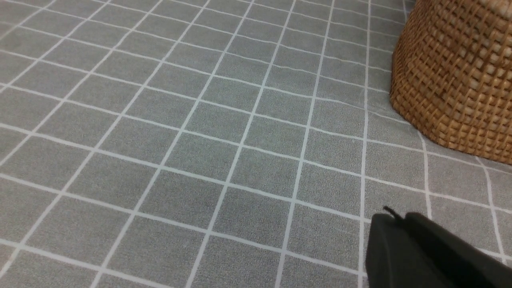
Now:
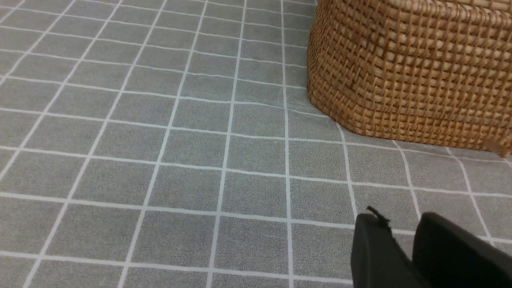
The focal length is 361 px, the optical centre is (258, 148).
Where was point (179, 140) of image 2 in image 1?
[261, 127]
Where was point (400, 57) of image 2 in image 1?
[501, 70]
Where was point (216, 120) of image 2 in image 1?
[297, 112]
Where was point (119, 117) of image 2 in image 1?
[209, 98]
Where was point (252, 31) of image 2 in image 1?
[337, 30]
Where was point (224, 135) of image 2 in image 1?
[303, 127]
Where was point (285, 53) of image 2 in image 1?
[369, 55]
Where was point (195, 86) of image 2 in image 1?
[279, 78]
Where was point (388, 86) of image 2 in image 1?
[482, 99]
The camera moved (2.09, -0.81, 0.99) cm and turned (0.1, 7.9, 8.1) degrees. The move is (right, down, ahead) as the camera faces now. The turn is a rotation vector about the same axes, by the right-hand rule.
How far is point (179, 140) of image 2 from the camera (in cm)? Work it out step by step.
Match in image 1: (261, 127)
Lens distortion: small
Without the rotation = (261, 127) rotated by (-0.1, -7.9, -8.1) degrees = (208, 131)
Disparity in x = 208 - 179 = 29 px
Pixels from centre = 208 - 258 = -50 px
Depth = (focal length * move right - pixels from centre * move ahead) / disparity = (361 * 2.09 - (-50) * 0.99) / 29 = (754.49 - (-49.5)) / 29 = 803.99 / 29 = 27.7 cm
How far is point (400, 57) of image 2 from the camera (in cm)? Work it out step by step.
Match in image 1: (501, 70)
Lens distortion: small
Without the rotation = (501, 70) rotated by (-0.1, -7.9, -8.1) degrees = (423, 49)
Disparity in x = 423 - 400 = 23 px
Pixels from centre = 423 - 258 = 165 px
Depth = (focal length * move right - pixels from centre * move ahead) / disparity = (361 * 2.09 - 165 * 0.99) / 23 = (754.49 - 163.35) / 23 = 591.14 / 23 = 25.7 cm
